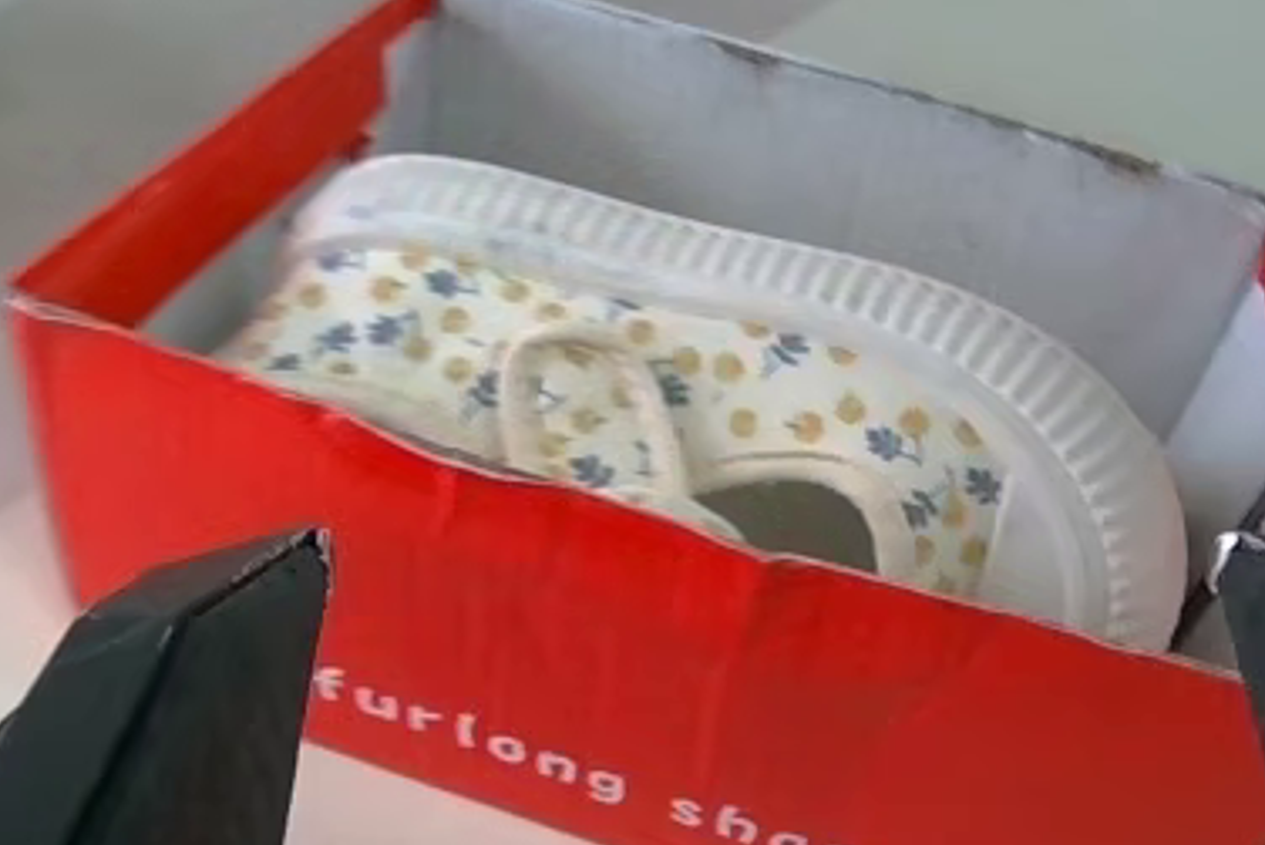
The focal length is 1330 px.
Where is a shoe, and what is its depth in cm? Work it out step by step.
Location: (788, 398)
Opposite edges: (287, 267), (1175, 500)
Size in pixels = √((1175 − 287)² + (500 − 267)²) = 918 px
Real size ≈ 16.0 cm
Depth = focal length × real size / size in pixels = 1330 × 16.0 / 918 = 23.2 cm
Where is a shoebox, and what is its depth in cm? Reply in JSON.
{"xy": [1027, 802], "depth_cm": 18.7}
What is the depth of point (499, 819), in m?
0.225
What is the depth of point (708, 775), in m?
0.202
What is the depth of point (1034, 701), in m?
0.173
